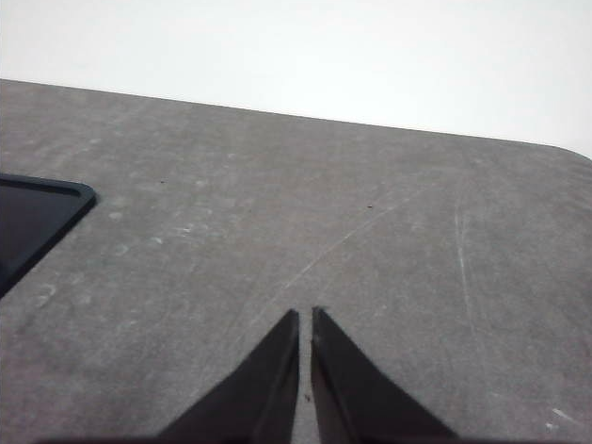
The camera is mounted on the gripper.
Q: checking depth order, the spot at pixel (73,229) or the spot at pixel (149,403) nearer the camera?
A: the spot at pixel (149,403)
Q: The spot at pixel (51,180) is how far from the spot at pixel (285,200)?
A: roughly 23.2 centimetres
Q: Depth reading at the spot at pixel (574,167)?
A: roughly 64.8 centimetres
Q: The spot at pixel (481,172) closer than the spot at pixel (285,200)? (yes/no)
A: no
